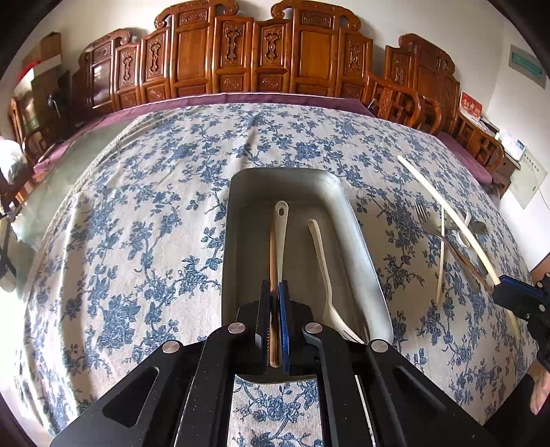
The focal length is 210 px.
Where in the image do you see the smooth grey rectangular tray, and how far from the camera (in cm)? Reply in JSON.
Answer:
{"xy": [361, 241], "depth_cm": 17.7}

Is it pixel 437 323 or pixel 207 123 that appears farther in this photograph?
pixel 207 123

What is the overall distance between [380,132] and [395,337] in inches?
20.30

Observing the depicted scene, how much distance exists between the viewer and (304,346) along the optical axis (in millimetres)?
74

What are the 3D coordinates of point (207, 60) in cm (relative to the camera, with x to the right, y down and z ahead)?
(-38.1, -97.9, 84.6)

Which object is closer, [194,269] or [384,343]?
[384,343]

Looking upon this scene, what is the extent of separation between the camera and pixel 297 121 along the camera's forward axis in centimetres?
45.0

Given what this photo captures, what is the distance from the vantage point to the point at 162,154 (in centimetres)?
34.3

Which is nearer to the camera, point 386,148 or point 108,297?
point 108,297

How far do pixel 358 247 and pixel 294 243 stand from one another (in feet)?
0.242

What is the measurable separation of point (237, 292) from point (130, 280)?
12.3 cm

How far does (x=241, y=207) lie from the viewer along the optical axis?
0.799 feet

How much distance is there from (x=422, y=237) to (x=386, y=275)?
0.107m

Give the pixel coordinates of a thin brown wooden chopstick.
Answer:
[272, 254]

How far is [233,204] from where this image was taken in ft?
0.699

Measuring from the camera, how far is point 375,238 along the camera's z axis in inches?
9.78

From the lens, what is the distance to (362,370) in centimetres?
6.4

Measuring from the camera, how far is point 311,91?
1.000 metres

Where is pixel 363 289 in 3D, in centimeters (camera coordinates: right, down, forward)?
(8.0, 5.0, 17.3)
